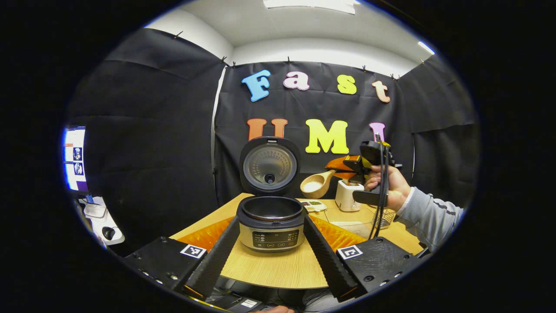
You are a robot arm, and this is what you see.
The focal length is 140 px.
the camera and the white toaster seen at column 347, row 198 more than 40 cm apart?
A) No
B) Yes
B)
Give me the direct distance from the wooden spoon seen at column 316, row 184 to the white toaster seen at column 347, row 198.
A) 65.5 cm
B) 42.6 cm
B)
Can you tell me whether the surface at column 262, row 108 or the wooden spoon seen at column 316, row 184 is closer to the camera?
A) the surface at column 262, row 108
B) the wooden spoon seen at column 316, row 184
B)
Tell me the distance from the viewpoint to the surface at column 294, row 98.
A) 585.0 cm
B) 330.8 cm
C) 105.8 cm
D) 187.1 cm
C)
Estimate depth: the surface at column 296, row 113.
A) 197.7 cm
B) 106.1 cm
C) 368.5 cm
B)
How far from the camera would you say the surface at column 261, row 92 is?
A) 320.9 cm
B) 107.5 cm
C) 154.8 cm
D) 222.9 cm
B)
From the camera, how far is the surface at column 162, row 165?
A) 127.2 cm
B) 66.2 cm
B)
